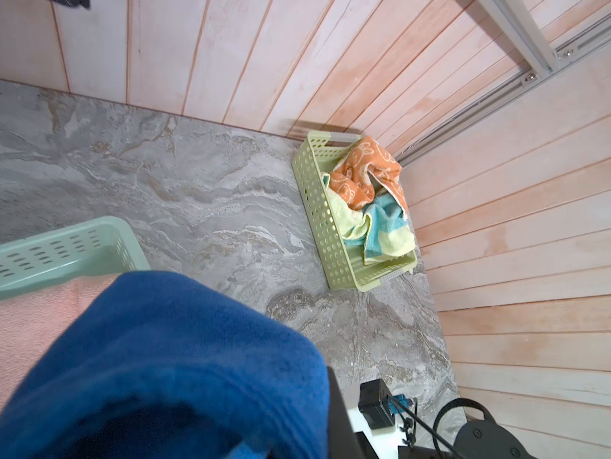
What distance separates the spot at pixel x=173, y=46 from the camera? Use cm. 35.0 centimetres
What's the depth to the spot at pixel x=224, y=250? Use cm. 41.9 centimetres
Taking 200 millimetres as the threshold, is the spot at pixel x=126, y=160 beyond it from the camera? yes
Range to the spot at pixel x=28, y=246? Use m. 0.243 metres
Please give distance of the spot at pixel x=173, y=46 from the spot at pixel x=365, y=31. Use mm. 275 millimetres
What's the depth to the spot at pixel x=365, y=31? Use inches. 15.6 inches
